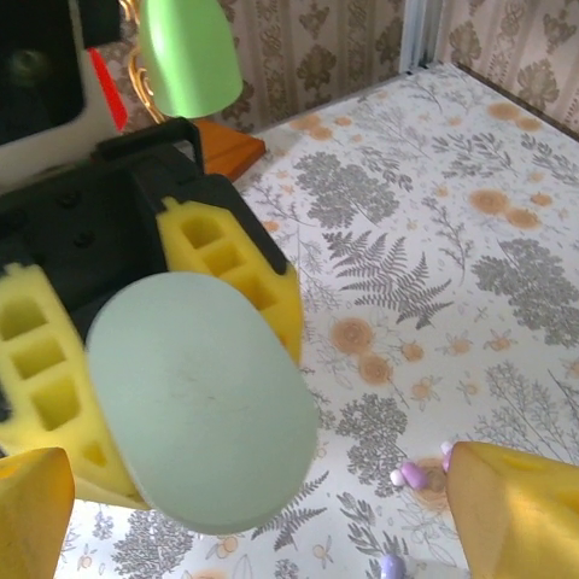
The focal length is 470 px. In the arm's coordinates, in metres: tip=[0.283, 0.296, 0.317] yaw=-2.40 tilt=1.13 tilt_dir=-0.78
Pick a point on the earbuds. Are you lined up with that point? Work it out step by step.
Earbuds: at (413, 473)
Spot straight below the gripper: (260, 470)
Gap right in the picture: about 0.086 m
Gap up in the picture: about 0.085 m
Picture right, in the arm's axes = (cos(yaw), sin(yaw)) = (cos(-2.40), sin(-2.40)) = (-0.737, -0.675)
Picture up, in the arm's axes = (-sin(yaw), cos(yaw)) = (0.675, -0.737)
Move = gap right * picture right + gap up * picture up = 0.086 * (-0.737, -0.675) + 0.085 * (0.675, -0.737) = (-0.006, -0.121) m
Target = tip + move = (0.283, 0.296) + (-0.006, -0.121) = (0.277, 0.175) m
Distance to move = sqrt((-0.006)^2 + (-0.121)^2) = 0.121 m
Lined up (within 0.02 m)? 0.121 >= 0.02, so no
